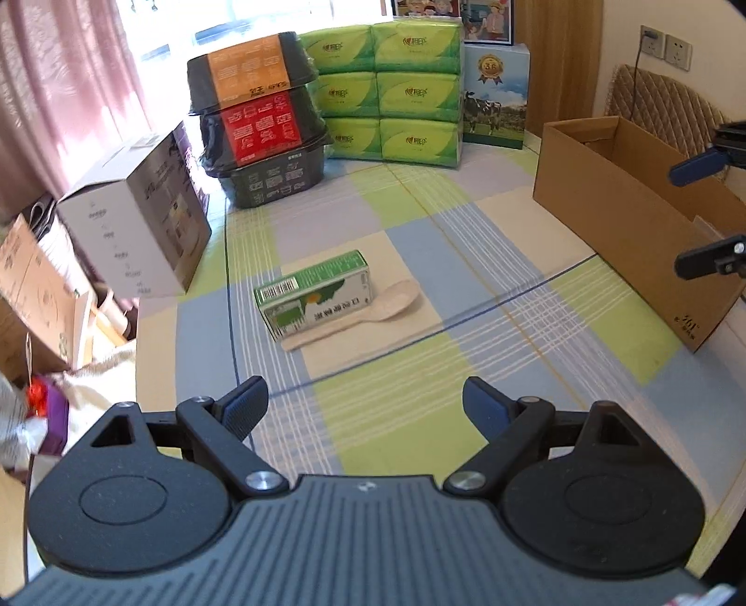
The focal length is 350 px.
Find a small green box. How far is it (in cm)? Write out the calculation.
Pixel: (309, 297)
Opposite edges: (262, 316), (368, 274)
Apparent size = sqrt((368 - 262)**2 + (316 - 274)**2) = 114 px
True size ~ 11.3 cm
Distance from the camera = focal length * true size / apparent size = 350 * 11.3 / 114 = 34.7 cm
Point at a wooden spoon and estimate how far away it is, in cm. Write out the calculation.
Pixel: (400, 295)
Opposite edges: (297, 348), (419, 287)
Apparent size = sqrt((419 - 297)**2 + (348 - 287)**2) = 136 px
True size ~ 14.2 cm
Distance from the camera = focal length * true size / apparent size = 350 * 14.2 / 136 = 36.5 cm
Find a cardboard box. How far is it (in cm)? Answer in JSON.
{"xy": [135, 217], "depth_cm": 32.1}
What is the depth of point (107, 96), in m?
0.864
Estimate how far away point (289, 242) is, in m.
0.465
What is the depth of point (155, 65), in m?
0.939
